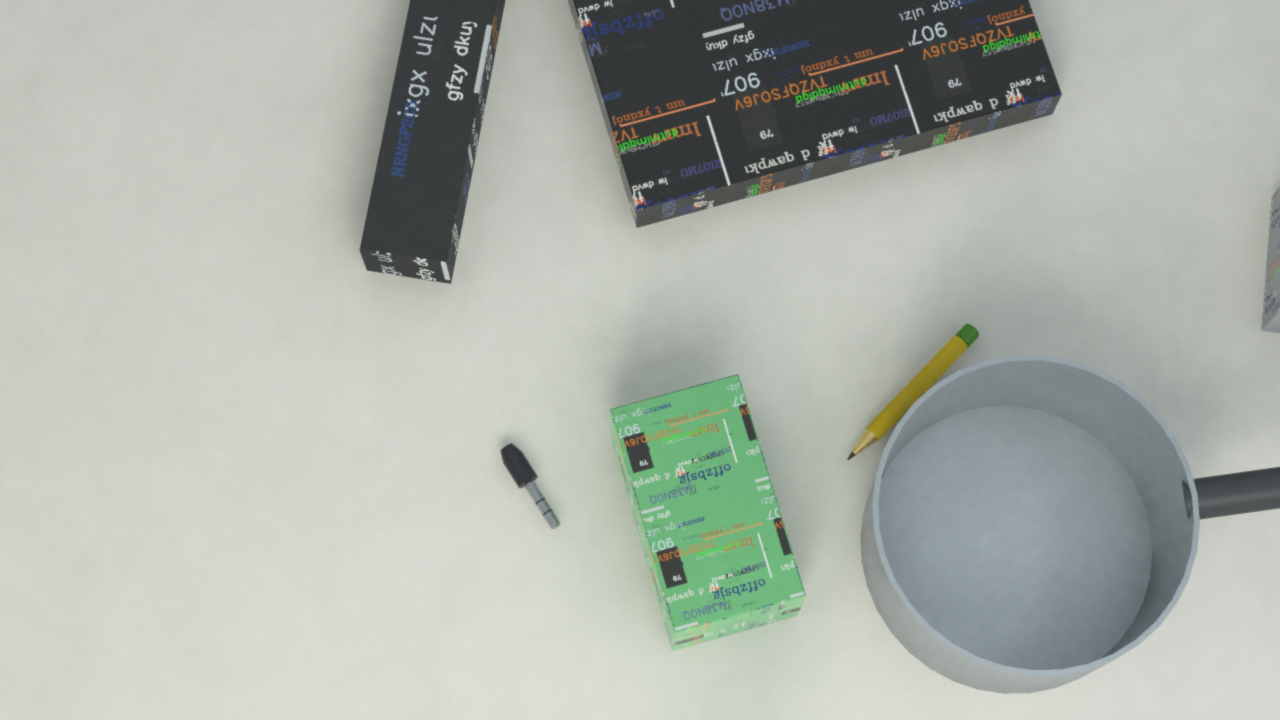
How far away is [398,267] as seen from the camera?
1.36 m

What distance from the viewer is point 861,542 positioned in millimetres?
1330

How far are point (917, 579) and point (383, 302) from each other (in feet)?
1.12

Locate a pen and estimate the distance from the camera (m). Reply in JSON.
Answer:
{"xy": [916, 388], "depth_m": 1.349}

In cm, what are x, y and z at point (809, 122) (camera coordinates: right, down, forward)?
(9.6, -13.5, 136.5)

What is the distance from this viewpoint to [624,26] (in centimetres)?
137.9

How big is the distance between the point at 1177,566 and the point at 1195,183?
0.25m

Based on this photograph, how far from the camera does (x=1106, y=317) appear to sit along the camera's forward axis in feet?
4.50

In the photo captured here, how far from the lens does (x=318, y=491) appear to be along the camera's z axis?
134.3 cm

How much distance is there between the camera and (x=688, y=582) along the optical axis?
4.132ft

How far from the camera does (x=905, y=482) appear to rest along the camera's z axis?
134.2 centimetres

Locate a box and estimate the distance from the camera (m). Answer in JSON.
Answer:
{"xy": [706, 512], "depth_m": 1.269}

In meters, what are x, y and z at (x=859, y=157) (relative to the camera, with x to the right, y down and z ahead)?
(0.126, -0.116, 1.375)

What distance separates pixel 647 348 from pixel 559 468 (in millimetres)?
86

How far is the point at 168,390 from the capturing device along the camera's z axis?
1358 millimetres

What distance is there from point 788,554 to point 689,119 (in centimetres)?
26.5
